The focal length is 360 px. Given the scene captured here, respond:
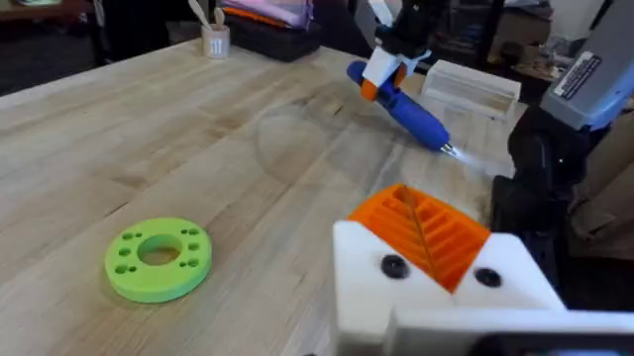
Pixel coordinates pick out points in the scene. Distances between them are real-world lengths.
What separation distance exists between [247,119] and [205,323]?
352mm

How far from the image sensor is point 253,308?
30.9cm

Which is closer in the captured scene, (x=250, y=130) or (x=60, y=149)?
(x=60, y=149)

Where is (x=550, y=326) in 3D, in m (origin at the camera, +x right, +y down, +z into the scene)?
(0.052, 0.032, 0.079)

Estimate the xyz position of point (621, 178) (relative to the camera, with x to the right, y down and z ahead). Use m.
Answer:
(1.023, -0.011, 1.199)

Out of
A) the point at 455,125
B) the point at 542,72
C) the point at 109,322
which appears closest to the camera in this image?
the point at 109,322

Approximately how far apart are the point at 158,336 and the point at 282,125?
1.212ft

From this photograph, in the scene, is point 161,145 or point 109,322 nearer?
point 109,322

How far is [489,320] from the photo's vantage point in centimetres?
8.0

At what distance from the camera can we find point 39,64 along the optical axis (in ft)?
7.83

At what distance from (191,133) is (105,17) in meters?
2.29

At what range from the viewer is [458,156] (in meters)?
0.58

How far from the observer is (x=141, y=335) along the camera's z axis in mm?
275

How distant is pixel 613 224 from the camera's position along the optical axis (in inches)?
50.13

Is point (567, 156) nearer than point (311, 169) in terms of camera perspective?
Yes

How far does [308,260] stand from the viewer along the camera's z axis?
0.36 metres

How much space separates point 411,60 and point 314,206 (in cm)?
29.1

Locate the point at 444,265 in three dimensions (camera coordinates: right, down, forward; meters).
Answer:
(0.043, 0.028, 0.120)

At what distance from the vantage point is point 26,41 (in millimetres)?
2661

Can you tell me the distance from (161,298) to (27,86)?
2.52m

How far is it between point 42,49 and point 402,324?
3324mm

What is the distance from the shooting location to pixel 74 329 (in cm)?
27.1

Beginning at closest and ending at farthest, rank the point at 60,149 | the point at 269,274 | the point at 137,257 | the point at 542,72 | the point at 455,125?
the point at 137,257, the point at 269,274, the point at 60,149, the point at 455,125, the point at 542,72
